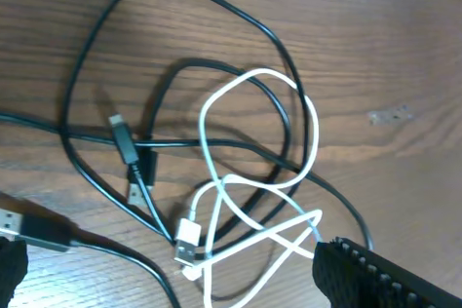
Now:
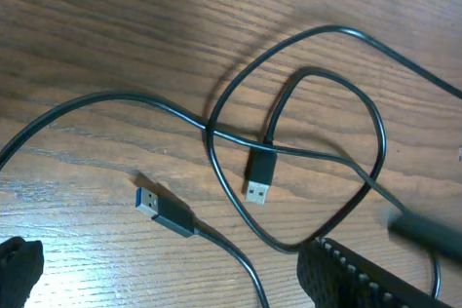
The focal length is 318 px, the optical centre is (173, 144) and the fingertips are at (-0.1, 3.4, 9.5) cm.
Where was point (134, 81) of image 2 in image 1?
out of view
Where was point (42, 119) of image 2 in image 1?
out of view
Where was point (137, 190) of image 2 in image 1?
out of view
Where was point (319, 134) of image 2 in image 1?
[210, 120]
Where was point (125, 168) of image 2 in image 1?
out of view
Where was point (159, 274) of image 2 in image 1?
[45, 298]
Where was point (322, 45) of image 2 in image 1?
[196, 31]
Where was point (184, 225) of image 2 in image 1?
[59, 241]
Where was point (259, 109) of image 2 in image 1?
[134, 106]
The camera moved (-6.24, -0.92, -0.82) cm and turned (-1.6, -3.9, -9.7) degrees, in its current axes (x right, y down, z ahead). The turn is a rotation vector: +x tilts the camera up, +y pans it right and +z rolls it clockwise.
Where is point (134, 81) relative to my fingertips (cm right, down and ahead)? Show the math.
In image 1: out of view, so can't triangulate
Estimated depth ~ 17.3 cm
Right of the camera = (x - centre x) * depth / focal length = (134 - 173) * 17.3 / 318 = -2.1 cm
Down from the camera = (y - centre y) * depth / focal length = (81 - 144) * 17.3 / 318 = -3.4 cm
From the fingertips = (right, down, depth) - fingertips = (-2.1, -3.4, 17.3) - (-0.1, 3.4, 9.5) = (-2.0, -6.8, 7.8) cm
Between the fingers? no
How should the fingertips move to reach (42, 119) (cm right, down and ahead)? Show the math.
In image 1: out of view, so can't triangulate
Estimated depth ~ 13.8 cm
Right of the camera = (x - centre x) * depth / focal length = (42 - 173) * 13.8 / 318 = -5.7 cm
Down from the camera = (y - centre y) * depth / focal length = (119 - 144) * 13.8 / 318 = -1.1 cm
From the fingertips = (right, down, depth) - fingertips = (-5.7, -1.1, 13.8) - (-0.1, 3.4, 9.5) = (-5.6, -4.5, 4.3) cm
Between the fingers? no
